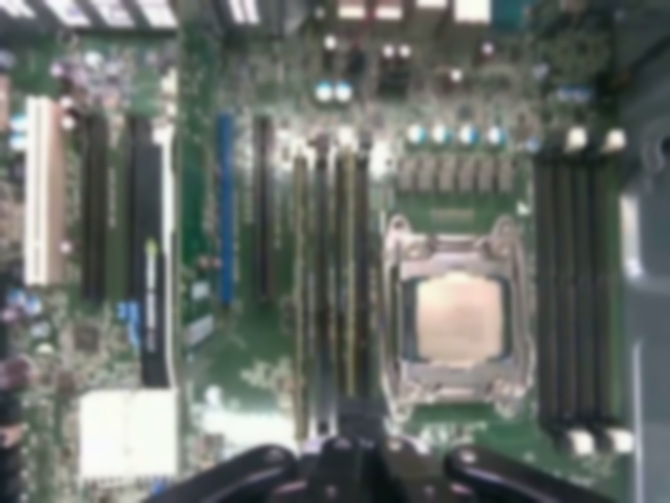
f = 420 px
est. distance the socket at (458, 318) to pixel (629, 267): 9.8 centimetres.
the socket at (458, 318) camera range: 20.4 centimetres.
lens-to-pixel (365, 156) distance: 20.5 centimetres.
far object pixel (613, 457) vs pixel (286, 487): Pixel (613, 457).
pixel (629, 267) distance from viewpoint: 21.5 centimetres.
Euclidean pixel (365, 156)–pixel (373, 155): 0.8 centimetres.
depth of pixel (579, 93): 21.0 centimetres.
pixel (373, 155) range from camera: 21.1 centimetres.
